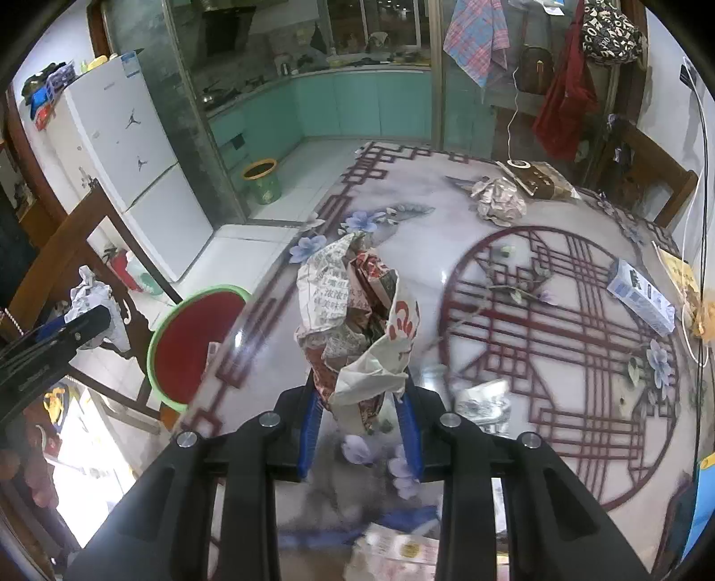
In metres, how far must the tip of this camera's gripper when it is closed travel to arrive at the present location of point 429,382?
0.157

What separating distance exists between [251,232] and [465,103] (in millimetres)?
1438

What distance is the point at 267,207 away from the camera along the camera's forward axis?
1.816 metres

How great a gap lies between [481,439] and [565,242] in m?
0.447

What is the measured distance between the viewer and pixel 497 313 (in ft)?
0.978

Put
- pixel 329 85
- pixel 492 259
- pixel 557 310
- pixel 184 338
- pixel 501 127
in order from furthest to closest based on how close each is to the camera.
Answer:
pixel 329 85, pixel 501 127, pixel 184 338, pixel 492 259, pixel 557 310

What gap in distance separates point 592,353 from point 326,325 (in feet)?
1.138

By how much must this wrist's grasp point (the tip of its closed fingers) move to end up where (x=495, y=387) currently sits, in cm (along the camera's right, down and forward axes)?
(11.5, 3.6, 7.4)

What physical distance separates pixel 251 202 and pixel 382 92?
1471 mm

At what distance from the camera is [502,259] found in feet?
1.132

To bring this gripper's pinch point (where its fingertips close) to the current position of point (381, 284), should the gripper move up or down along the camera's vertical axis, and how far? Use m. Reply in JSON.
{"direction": "up", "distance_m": 0.042}

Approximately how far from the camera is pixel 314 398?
3.60 inches

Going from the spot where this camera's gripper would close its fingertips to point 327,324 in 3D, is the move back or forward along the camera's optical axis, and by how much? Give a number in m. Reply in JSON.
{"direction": "back", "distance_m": 0.044}

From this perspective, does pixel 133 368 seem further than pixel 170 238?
No

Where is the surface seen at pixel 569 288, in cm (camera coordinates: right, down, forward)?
(29.9, -1.9, 30.5)

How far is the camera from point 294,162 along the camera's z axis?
2220 mm

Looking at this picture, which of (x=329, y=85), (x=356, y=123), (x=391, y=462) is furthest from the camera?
(x=356, y=123)

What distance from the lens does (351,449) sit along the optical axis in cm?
23.2

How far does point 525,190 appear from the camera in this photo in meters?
0.436

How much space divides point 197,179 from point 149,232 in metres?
0.508

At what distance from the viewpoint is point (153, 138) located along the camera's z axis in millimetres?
1001

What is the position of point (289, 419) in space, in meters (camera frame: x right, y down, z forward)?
(-0.022, 0.037, 0.079)

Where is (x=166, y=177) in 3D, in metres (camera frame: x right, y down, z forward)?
(-1.118, -0.720, 1.193)

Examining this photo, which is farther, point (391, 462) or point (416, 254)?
point (416, 254)

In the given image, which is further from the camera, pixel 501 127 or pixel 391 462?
pixel 501 127

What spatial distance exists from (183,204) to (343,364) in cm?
180.7

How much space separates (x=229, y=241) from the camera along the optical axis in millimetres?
1646
